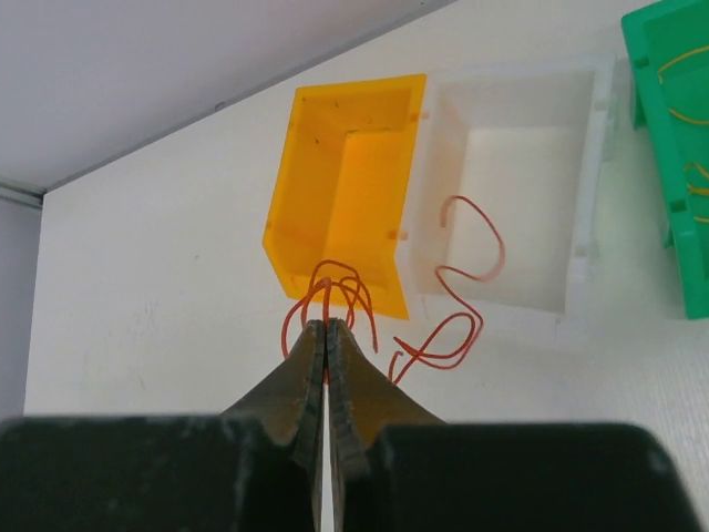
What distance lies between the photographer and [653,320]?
32.3 centimetres

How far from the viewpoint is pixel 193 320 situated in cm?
52.2

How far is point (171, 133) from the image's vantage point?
2.048ft

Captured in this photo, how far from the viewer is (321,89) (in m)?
0.39

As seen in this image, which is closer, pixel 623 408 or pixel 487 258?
pixel 623 408

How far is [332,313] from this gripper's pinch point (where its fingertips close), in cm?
29.0

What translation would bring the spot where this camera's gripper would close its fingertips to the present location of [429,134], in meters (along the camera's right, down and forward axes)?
(0.062, -0.111, 0.191)

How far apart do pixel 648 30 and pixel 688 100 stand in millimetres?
72

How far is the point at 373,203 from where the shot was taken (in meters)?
0.44

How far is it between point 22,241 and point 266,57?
0.53 meters

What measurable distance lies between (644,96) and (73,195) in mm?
723

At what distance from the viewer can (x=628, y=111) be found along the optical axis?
1.169 feet

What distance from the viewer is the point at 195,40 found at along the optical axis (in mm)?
493

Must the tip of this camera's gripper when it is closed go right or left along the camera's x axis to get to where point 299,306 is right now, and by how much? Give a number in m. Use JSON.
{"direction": "left", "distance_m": 0.043}

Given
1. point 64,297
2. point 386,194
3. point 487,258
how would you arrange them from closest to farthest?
point 487,258
point 386,194
point 64,297

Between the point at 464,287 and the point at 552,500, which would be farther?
the point at 464,287

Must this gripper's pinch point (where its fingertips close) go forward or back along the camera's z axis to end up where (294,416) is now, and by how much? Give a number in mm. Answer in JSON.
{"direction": "back", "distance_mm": 76}

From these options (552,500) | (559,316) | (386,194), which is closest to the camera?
(552,500)

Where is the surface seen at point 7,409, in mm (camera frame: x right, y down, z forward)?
(-530, 219, 690)

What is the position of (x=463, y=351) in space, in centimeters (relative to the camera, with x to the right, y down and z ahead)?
(8.4, 6.7, 37.8)

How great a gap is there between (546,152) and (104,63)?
464mm

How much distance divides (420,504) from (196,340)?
1.707ft

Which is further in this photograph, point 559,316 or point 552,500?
point 559,316

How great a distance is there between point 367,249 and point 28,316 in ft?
2.05

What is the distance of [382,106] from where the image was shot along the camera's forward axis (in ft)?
1.29

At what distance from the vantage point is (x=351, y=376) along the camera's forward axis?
9.4 cm

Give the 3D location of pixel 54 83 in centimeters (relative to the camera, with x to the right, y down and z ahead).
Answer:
(-34.7, -21.1, 52.9)
